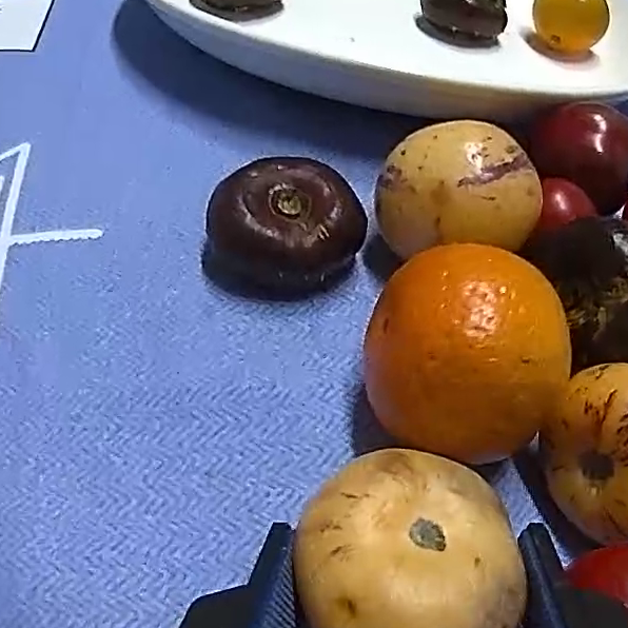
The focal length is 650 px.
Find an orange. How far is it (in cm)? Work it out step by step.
Pixel: (469, 341)
Endpoints: (370, 322), (567, 380)
Size in the image = sqrt((567 - 370)**2 + (380 - 322)**2) = 205 px
Physical size ~ 4.2 cm
Depth = focal length * physical size / size in the image = 650 * 4.2 / 205 = 13.3 cm
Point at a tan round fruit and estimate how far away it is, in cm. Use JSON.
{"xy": [410, 570], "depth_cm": 10.1}
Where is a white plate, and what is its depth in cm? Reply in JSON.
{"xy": [340, 56], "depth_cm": 18.1}
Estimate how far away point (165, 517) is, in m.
0.128
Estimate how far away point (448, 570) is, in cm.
10.2
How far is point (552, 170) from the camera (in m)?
0.198
